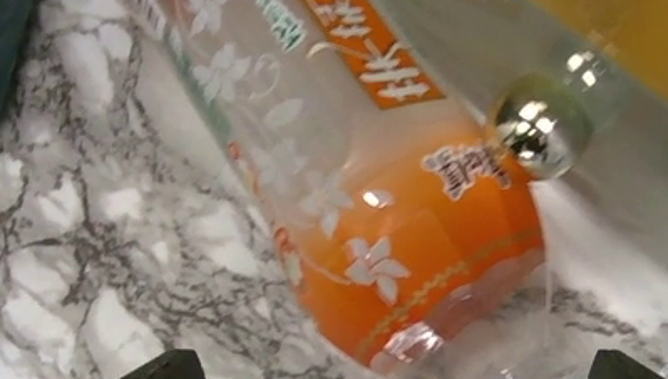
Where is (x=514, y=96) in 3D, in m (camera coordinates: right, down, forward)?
(0.039, -0.020, 0.156)

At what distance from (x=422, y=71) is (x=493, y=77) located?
20 mm

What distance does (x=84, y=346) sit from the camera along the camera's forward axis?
24.6 cm

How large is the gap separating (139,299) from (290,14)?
11.3 centimetres

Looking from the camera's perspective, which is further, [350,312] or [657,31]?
[350,312]

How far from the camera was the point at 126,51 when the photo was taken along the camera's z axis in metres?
0.275

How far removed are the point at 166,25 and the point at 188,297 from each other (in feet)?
0.281

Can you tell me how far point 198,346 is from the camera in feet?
0.763

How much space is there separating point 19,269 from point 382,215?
0.527 ft

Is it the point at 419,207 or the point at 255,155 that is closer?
the point at 419,207

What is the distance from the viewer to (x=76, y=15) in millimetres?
287

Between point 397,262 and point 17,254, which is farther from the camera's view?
point 17,254

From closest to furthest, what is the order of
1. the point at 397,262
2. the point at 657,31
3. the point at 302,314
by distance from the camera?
the point at 657,31, the point at 397,262, the point at 302,314

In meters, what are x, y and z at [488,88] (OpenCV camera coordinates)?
(0.037, -0.024, 0.173)

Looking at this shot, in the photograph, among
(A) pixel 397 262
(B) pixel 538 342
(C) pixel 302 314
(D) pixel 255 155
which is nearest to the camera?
(A) pixel 397 262

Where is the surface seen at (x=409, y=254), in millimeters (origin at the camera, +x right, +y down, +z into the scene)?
(16, 14, 153)

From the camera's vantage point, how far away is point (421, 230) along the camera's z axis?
154 mm

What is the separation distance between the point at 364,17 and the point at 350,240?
0.061 metres

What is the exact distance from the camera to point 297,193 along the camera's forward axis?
0.169 meters

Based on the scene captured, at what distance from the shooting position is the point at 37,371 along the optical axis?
9.78 inches

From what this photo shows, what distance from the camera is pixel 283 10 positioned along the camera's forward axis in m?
0.181

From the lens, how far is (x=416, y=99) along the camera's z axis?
17.2cm

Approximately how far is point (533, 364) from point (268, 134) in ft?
0.317
